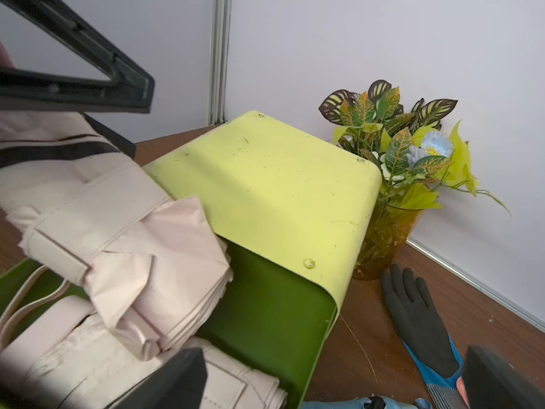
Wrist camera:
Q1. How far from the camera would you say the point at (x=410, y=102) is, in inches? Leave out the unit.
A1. 20.3

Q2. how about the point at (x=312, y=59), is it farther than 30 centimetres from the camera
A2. Yep.

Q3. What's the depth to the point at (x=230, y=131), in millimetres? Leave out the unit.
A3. 362

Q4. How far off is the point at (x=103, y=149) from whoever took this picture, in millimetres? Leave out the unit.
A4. 220

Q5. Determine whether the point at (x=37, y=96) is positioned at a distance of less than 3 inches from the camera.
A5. Nope.

